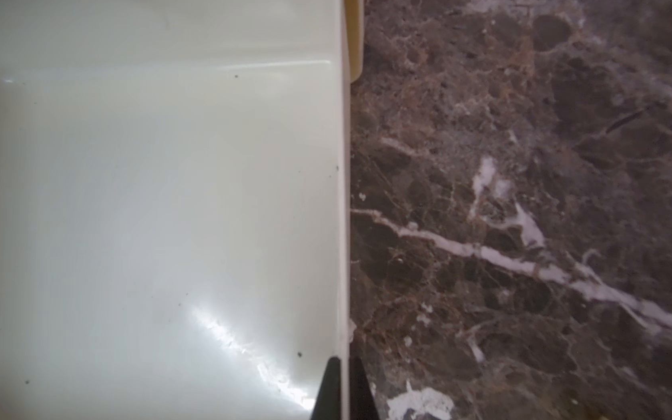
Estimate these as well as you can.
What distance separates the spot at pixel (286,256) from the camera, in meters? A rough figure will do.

About 0.13 m.

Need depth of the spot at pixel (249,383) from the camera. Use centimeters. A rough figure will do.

The spot at pixel (249,383) sits about 13 cm away.

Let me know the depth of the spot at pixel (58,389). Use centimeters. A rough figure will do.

That's 13 cm.

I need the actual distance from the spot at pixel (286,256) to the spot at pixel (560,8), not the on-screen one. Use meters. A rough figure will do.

Straight line: 0.16 m.

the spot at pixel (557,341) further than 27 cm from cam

no

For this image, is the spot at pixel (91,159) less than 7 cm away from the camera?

no

